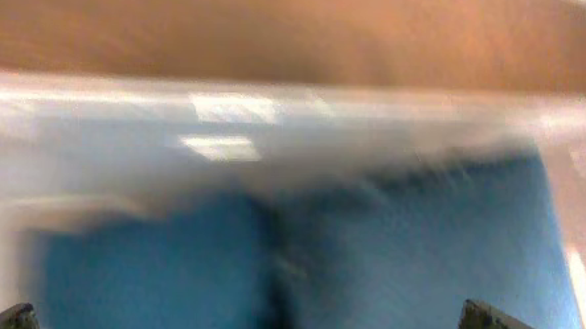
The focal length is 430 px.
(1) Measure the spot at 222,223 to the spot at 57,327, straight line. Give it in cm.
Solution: Around 8.4 cm
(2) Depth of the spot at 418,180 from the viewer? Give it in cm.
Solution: Around 22.7 cm
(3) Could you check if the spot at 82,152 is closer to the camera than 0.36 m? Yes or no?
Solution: Yes
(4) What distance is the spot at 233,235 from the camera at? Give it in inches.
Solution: Around 7.9 in
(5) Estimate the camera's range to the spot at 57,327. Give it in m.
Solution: Around 0.172 m
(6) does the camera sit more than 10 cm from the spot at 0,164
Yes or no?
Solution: Yes
